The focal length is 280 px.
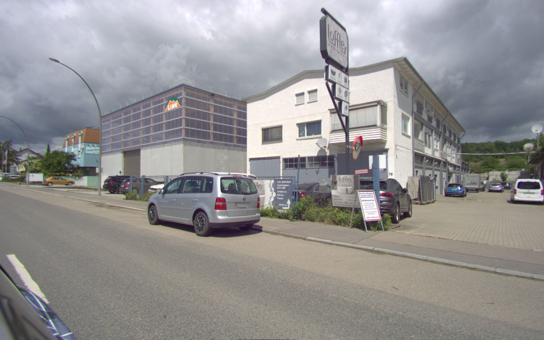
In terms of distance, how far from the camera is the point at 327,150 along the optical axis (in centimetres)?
2250

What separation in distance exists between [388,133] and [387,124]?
639 millimetres

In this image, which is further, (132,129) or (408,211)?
(132,129)

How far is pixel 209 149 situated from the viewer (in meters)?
36.4

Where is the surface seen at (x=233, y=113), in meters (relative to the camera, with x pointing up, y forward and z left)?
(7.67, 39.91, 4.80)

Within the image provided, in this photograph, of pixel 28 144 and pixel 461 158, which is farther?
pixel 461 158

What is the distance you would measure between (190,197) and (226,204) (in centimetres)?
121

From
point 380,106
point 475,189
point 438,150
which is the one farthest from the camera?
point 475,189

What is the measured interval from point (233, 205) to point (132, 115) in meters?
41.8

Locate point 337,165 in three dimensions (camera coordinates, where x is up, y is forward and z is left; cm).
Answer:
(23, 2184, -542)

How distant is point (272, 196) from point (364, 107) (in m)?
11.8

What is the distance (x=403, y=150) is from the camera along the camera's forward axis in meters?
20.8

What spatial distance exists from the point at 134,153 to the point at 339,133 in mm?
34009

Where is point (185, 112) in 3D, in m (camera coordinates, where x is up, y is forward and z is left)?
(6.57, 33.93, 9.91)

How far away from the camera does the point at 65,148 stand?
65.9 meters

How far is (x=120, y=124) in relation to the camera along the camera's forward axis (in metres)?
53.1

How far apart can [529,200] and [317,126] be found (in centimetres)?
1717

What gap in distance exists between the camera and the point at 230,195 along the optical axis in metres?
7.17

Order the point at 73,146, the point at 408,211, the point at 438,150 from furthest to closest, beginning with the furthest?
the point at 73,146 → the point at 438,150 → the point at 408,211

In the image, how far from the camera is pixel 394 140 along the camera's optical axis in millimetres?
19267

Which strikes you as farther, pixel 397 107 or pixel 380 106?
pixel 397 107

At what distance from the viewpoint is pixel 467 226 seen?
9.53m

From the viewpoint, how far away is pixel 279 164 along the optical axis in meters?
25.6
